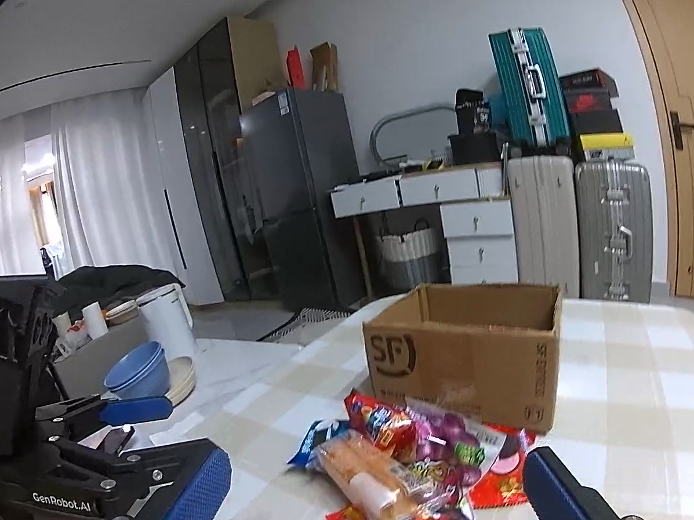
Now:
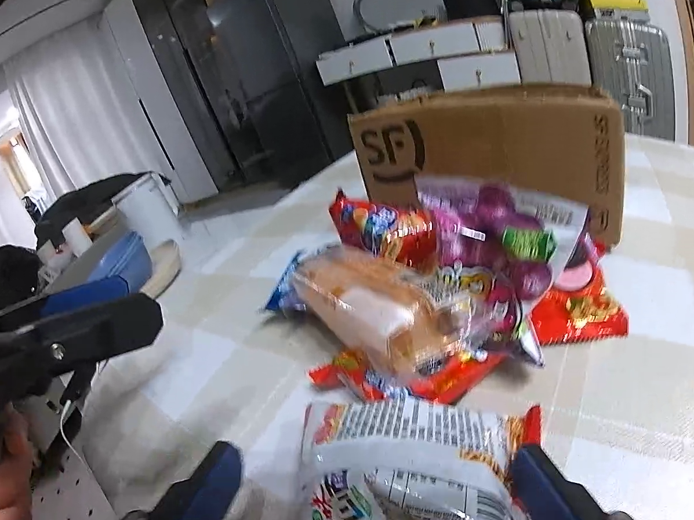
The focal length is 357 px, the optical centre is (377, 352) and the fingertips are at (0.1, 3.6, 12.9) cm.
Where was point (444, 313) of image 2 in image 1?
[414, 494]
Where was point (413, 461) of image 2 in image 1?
out of view
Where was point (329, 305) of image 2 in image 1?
[343, 478]
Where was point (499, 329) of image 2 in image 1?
[448, 501]
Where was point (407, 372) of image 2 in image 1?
out of view
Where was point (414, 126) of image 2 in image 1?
[410, 340]
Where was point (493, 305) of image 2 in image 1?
[446, 488]
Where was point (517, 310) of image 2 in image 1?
[459, 492]
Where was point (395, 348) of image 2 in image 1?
[384, 513]
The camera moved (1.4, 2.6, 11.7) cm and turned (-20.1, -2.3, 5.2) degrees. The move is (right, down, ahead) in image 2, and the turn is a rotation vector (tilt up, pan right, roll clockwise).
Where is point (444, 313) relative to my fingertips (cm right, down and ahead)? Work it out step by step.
In image 1: (414, 494)
Lens distortion: too large to triangulate
Depth: about 15.1 cm
Right of the camera = (x - centre x) * depth / focal length = (444 - 377) * 15.1 / 357 = 2.8 cm
Down from the camera = (y - centre y) * depth / focal length = (313 - 352) * 15.1 / 357 = -1.6 cm
Offset = (right, down, depth) - fingertips = (2.8, -1.6, 15.1) - (0.1, 3.6, 12.9) = (2.7, -5.2, 2.2) cm
If I closed now, would that point be between the fingertips? no
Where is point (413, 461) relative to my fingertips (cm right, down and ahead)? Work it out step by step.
In image 1: out of view, so can't triangulate
Depth: about 10.6 cm
Right of the camera = (x - centre x) * depth / focal length = (413 - 377) * 10.6 / 357 = 1.1 cm
Down from the camera = (y - centre y) * depth / focal length = (461 - 352) * 10.6 / 357 = 3.2 cm
Offset = (right, down, depth) - fingertips = (1.1, 3.2, 10.6) - (0.1, 3.6, 12.9) = (1.0, -0.4, -2.3) cm
If I closed now, would that point be between the fingertips? yes
